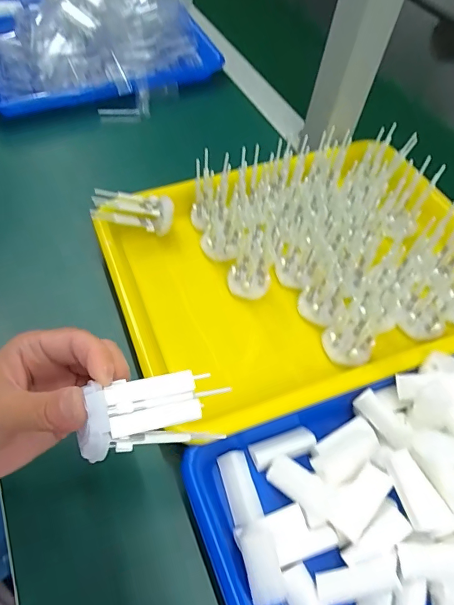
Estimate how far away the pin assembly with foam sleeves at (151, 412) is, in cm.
21.4
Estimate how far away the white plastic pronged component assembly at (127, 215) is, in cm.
40.4
